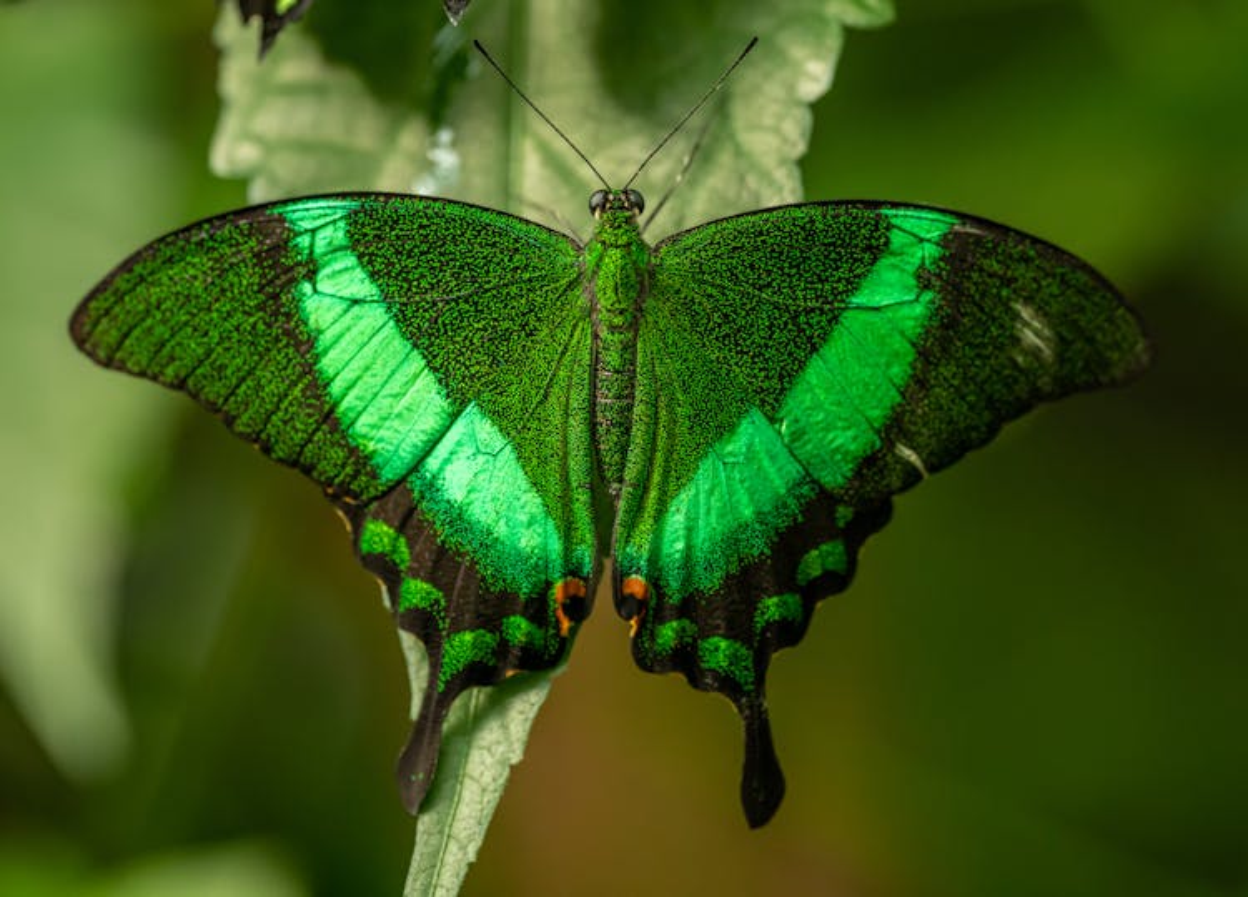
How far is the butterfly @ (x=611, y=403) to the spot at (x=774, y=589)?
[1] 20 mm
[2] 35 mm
[1] 20 mm
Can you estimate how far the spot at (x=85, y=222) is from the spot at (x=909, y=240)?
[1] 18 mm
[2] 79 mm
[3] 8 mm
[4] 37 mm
[2] 79 mm
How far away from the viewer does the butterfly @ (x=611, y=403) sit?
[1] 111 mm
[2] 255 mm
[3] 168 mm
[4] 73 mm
[3] 168 mm
